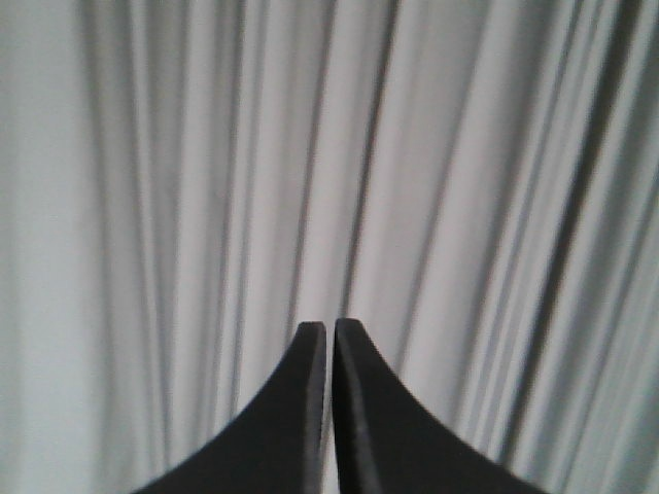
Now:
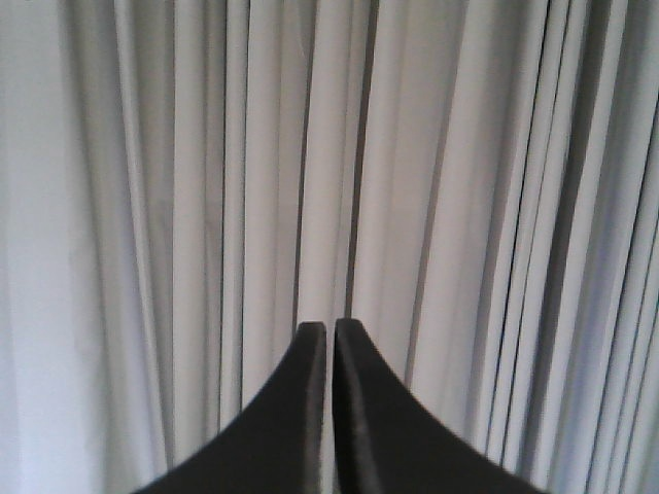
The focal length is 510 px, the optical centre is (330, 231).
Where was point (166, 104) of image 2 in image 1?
[178, 74]
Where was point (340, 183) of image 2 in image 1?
[348, 169]
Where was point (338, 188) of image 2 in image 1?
[345, 174]
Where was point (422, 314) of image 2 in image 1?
[417, 303]
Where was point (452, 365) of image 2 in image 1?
[441, 353]
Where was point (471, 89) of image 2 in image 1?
[489, 84]
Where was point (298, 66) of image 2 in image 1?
[315, 46]
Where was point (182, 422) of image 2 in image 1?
[176, 385]
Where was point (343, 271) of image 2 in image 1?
[343, 254]
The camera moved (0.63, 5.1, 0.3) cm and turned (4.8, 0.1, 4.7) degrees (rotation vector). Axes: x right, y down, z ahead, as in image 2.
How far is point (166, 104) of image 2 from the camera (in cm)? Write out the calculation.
In image 1: (178, 74)
Lens distortion: small
With the camera's turn undone = (178, 74) rotated by (-4.8, -0.1, -4.7) degrees = (170, 132)
Parallax in y = 132 − 104 = 28 px
Pixels from centre = 132 − 231 = -99 px
Depth = (focal length × move down − pixels from centre × move ahead) / parallax = (510 × 5.1 − (-99) × 0.3) / 28 = (2601 − (-29.7)) / 28 = 2630.7 / 28 = 94.0 cm
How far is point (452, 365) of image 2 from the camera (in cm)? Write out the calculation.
In image 1: (441, 353)
Lens distortion: small
With the camera's turn undone = (441, 353) rotated by (-4.8, -0.1, -4.7) degrees = (454, 389)
Parallax in y = 389 − 365 = 24 px
Pixels from centre = 389 − 231 = 158 px
Depth = (focal length × move down − pixels from centre × move ahead) / parallax = (510 × 5.1 − 158 × 0.3) / 24 = (2601 − 47.4) / 24 = 2553.6 / 24 = 106.4 cm
